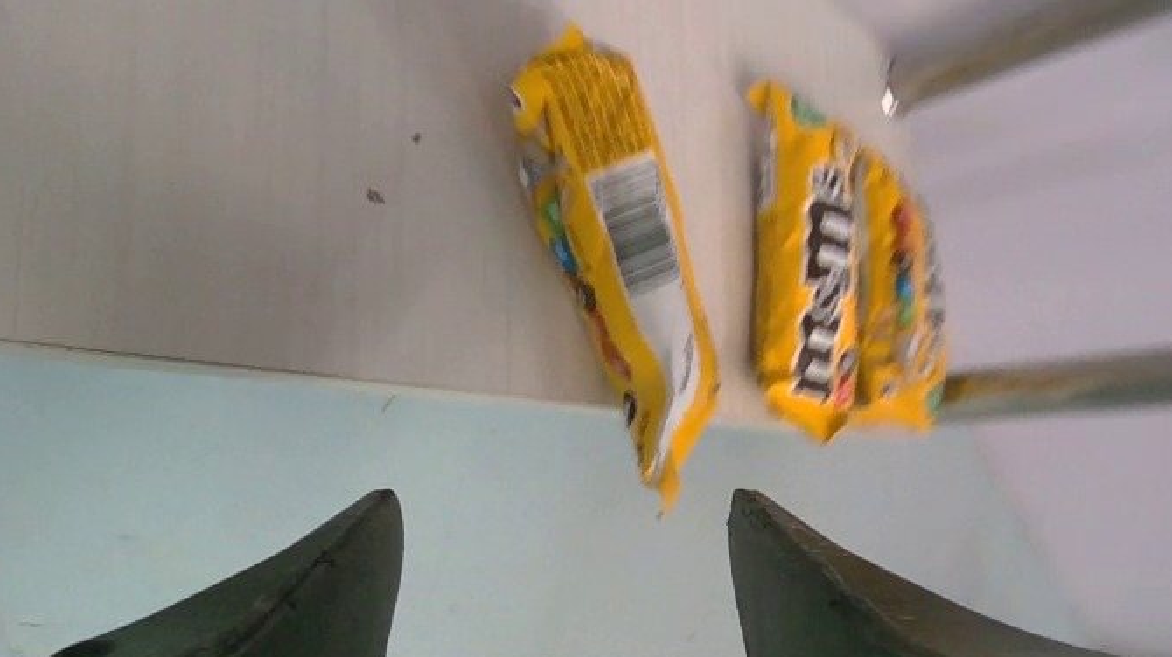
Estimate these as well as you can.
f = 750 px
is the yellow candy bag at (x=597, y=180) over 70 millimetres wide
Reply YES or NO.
NO.
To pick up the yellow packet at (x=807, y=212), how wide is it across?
Approximately 37 millimetres.
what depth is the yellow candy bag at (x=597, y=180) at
Approximately 180 millimetres.
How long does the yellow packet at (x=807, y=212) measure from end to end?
Approximately 117 millimetres.
